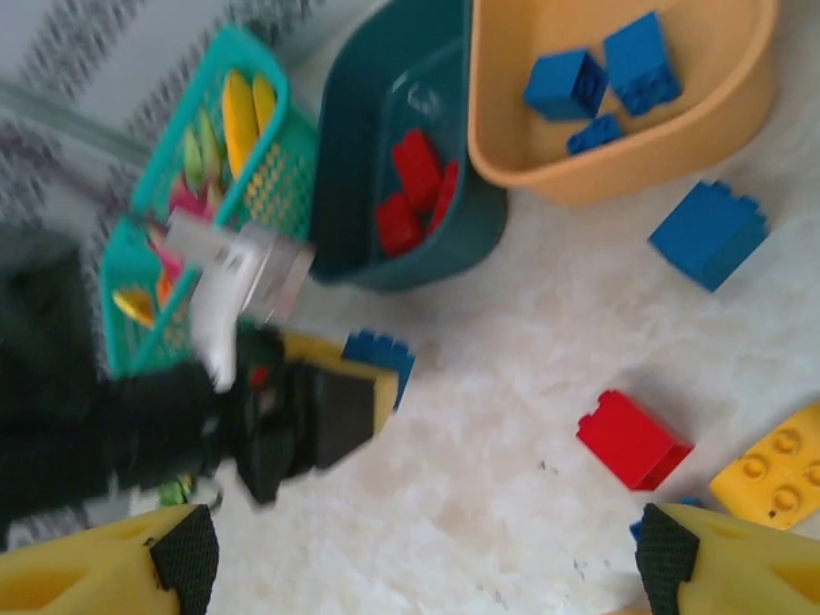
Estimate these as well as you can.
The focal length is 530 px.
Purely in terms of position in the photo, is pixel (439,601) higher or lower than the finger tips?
lower

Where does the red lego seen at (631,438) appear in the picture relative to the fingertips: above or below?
above

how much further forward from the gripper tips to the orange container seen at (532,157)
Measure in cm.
30.8 cm

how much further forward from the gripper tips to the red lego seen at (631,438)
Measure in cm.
13.4 cm

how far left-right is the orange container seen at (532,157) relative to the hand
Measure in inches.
right: 2.9 in

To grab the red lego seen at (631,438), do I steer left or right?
right

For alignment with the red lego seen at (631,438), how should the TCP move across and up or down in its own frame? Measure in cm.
right: 9.7 cm / down: 8.2 cm

